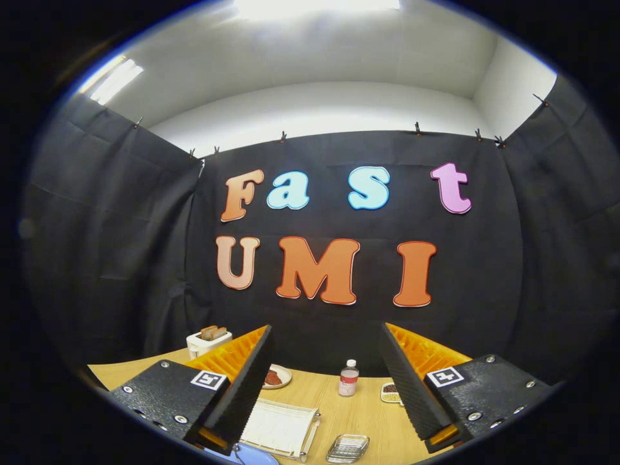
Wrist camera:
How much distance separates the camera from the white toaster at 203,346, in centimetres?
The depth is 58.5 centimetres.
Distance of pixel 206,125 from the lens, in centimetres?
About 167.5 centimetres from the camera.
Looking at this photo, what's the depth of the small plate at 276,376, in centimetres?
Looks like 61.4 centimetres.
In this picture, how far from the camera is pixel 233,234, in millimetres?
I'd estimate 1072 millimetres.
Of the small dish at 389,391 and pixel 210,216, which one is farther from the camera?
Pixel 210,216 is deeper.
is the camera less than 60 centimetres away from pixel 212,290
No
